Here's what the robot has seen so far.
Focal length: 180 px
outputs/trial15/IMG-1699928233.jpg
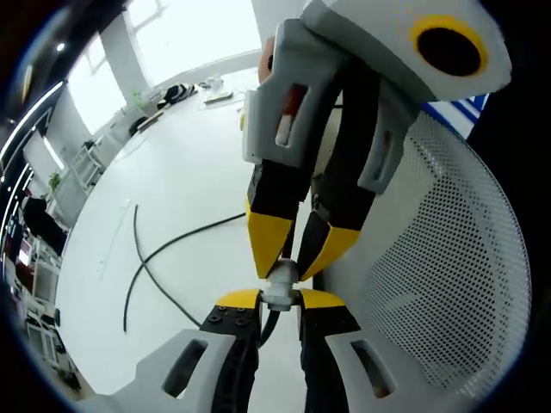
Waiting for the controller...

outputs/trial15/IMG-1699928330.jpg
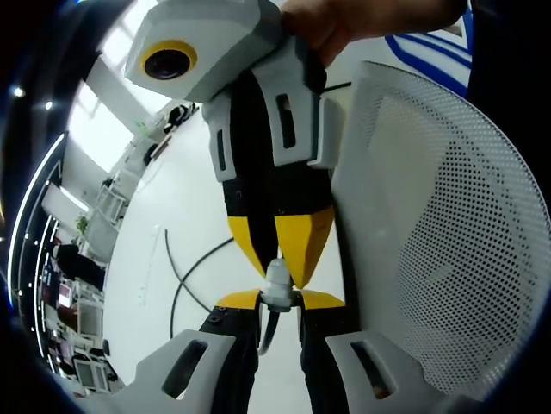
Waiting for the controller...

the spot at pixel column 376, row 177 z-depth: 20.6 centimeters
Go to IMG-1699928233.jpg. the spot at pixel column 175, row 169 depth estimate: 48.9 centimeters
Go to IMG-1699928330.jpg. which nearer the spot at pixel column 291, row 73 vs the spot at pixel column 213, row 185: The spot at pixel column 291, row 73
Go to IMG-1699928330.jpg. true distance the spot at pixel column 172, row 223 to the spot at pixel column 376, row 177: 56.3 centimeters
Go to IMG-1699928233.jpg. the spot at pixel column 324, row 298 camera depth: 8.7 centimeters
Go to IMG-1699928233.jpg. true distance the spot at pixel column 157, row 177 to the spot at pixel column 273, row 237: 57.9 centimeters
